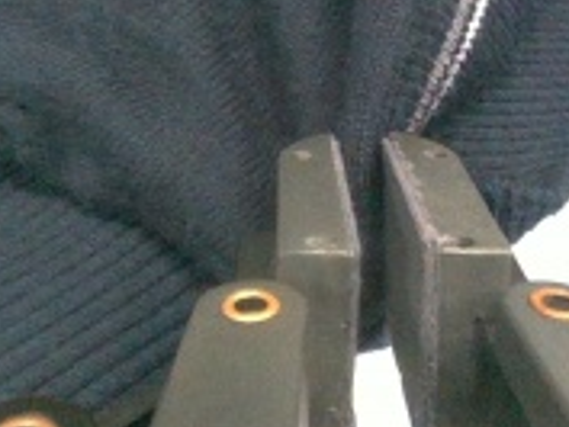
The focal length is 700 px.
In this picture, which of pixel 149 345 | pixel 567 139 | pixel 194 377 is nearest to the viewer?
pixel 194 377

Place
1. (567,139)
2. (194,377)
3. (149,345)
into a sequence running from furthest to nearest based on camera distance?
(567,139)
(149,345)
(194,377)

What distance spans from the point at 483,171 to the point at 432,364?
0.056 metres

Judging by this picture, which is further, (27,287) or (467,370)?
(27,287)

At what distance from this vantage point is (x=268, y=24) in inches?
6.15

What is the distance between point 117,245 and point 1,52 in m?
0.047

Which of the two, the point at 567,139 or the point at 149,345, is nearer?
the point at 149,345

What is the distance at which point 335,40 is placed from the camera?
15.4 cm

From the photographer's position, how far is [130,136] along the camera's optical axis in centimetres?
14.0

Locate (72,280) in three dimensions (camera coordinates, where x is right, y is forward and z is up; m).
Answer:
(-0.036, 0.121, -0.011)

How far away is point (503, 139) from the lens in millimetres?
132

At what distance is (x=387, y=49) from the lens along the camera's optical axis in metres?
0.125

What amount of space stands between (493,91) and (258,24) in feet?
0.182

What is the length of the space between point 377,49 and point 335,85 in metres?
0.025

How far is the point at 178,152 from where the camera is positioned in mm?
142

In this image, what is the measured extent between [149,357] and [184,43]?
75 millimetres

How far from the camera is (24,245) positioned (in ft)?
0.419

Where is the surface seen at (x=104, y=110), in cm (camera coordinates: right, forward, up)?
(-3.6, 14.1, 2.1)

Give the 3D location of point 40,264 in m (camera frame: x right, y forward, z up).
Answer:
(-0.043, 0.124, -0.009)

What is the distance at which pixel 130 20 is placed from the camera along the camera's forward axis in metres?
0.156

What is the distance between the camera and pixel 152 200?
0.133 m

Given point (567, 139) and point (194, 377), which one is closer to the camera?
point (194, 377)
